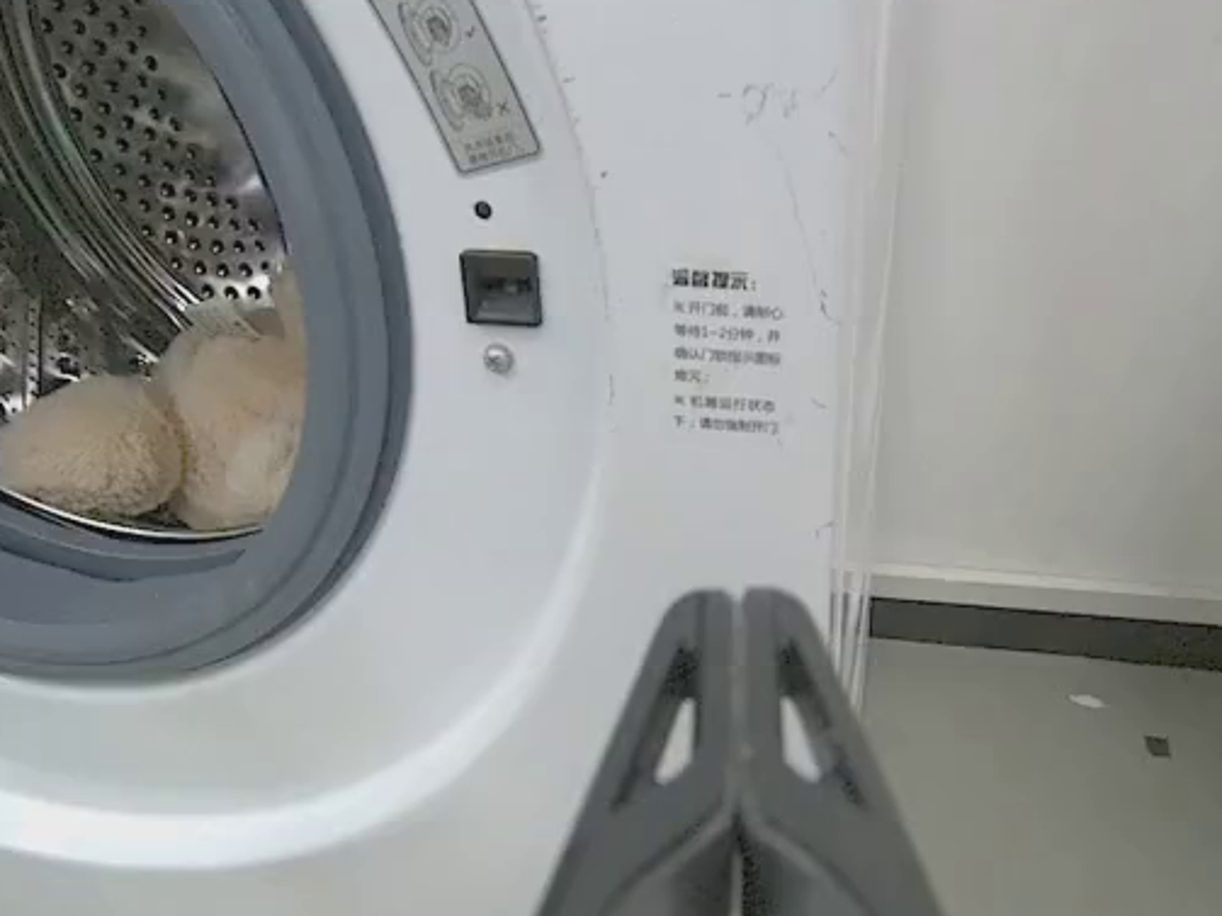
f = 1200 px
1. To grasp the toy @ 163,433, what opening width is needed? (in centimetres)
7.9
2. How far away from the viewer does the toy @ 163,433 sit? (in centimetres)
55.2
